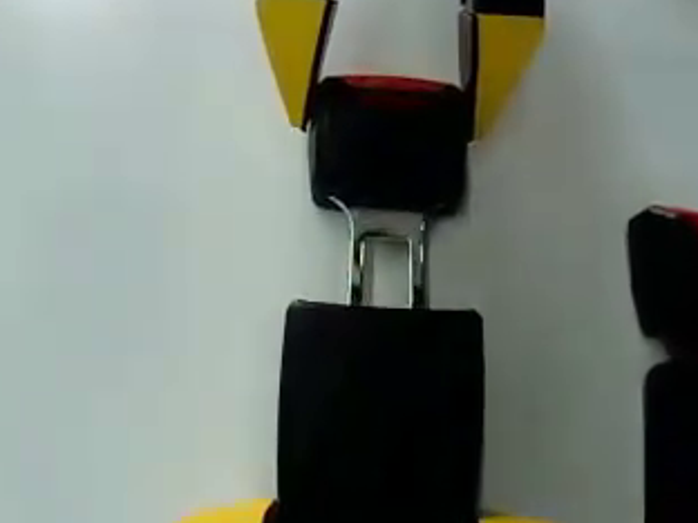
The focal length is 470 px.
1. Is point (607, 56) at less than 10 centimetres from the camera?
No
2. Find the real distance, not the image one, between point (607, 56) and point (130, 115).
Around 22.2 centimetres
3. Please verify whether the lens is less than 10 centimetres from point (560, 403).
No
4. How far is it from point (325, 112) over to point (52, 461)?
Around 14.5 centimetres
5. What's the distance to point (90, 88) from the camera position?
Around 17.6 centimetres
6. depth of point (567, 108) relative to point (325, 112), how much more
Around 3.0 centimetres
